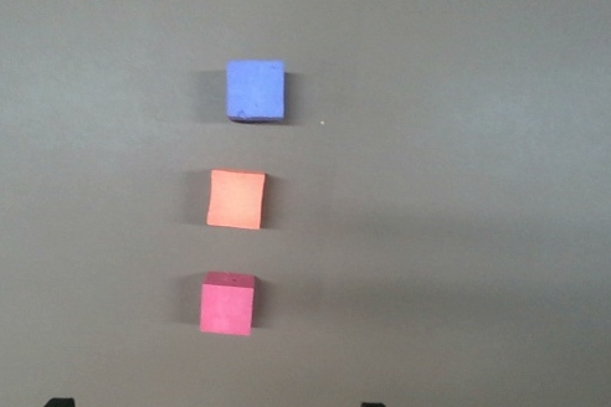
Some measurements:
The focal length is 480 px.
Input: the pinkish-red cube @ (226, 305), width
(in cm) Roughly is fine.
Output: 6 centimetres
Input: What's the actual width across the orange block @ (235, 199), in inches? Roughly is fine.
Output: 2 inches
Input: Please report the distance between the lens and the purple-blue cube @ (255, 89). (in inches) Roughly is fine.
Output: 20 inches
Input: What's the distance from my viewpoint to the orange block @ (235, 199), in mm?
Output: 541 millimetres
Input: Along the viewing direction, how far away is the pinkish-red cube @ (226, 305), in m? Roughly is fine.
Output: 0.56 metres
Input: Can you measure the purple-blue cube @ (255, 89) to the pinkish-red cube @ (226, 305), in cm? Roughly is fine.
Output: 24 centimetres
